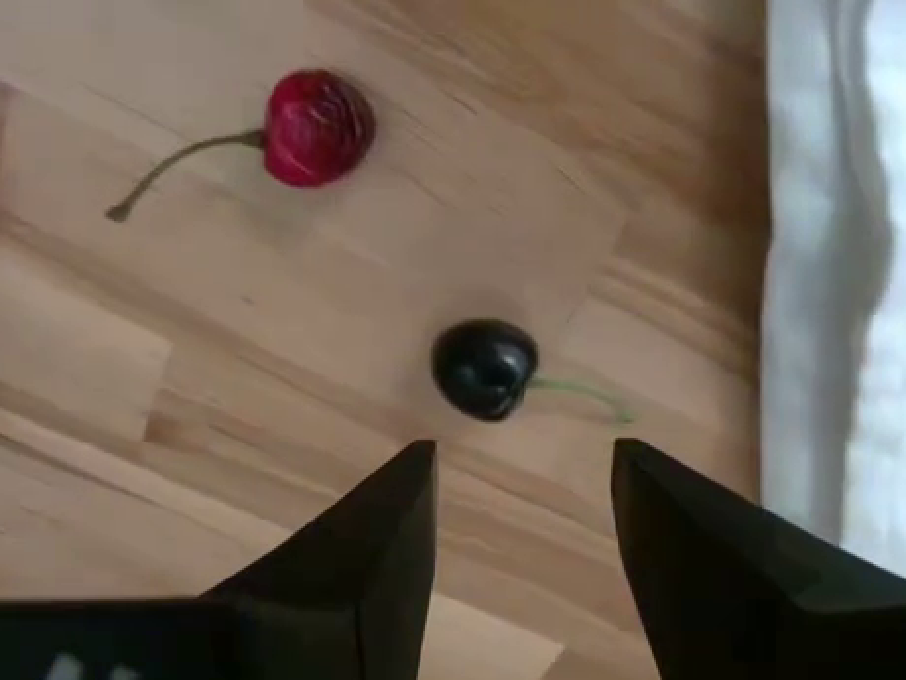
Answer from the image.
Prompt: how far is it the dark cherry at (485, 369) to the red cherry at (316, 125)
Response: 6 cm

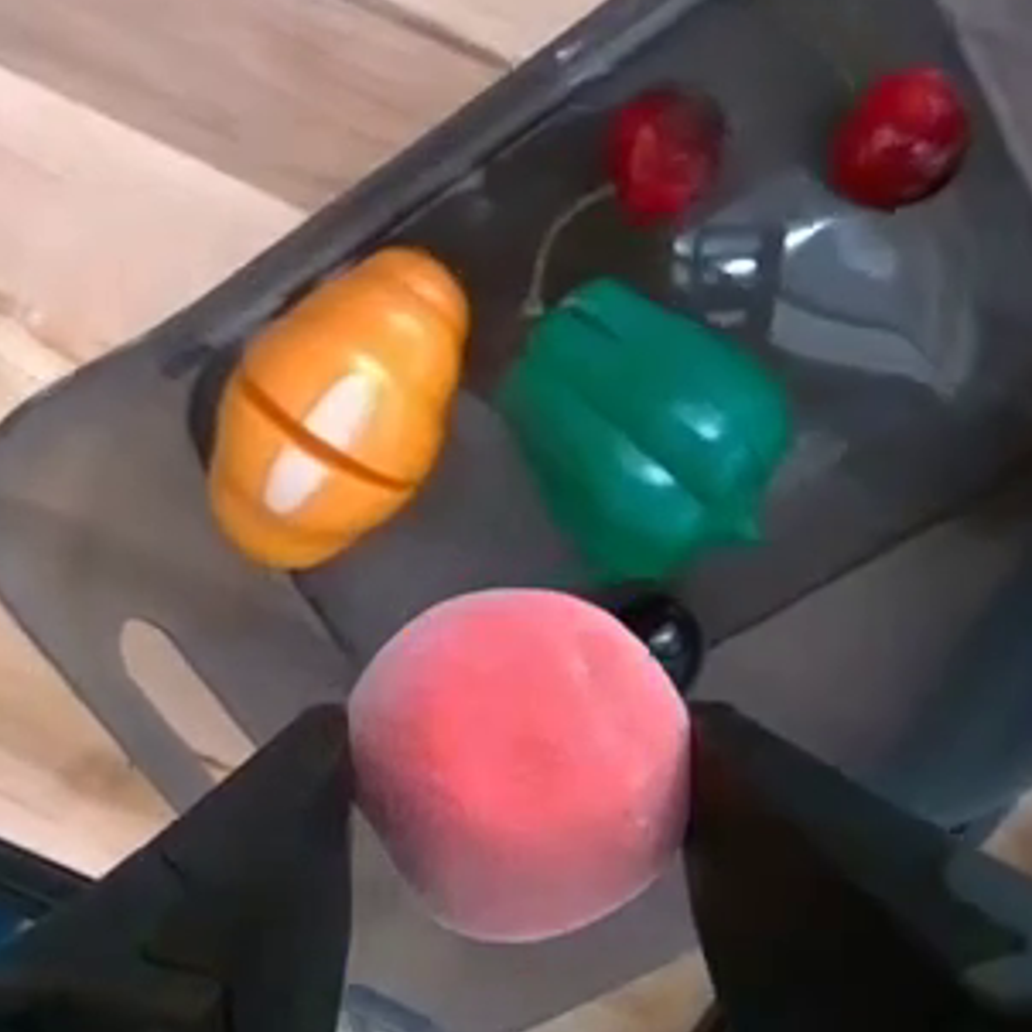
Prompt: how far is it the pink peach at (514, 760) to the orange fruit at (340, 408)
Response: 13 cm

